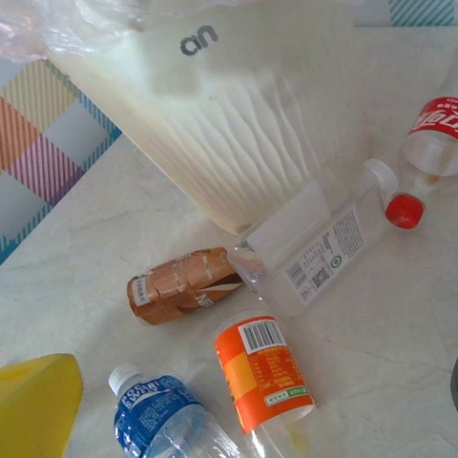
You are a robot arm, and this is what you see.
Question: Which direction, right or left, would the white printed label at pixel <318, 253> need to go to end up on the other side of the red cap at pixel <405, 212> as seen by the camera?
A. right B. left
Answer: A

Question: If the image were wrongly displayed as its mirror image, which way would one look from the white cap at pixel <125, 377> to find the red cap at pixel <405, 212>, right or left?
A. right B. left
Answer: B

Question: Would a robot be mistaken if it reported that the white cap at pixel <125, 377> appears right of the white printed label at pixel <318, 253> in the camera image?
A. no B. yes
Answer: B

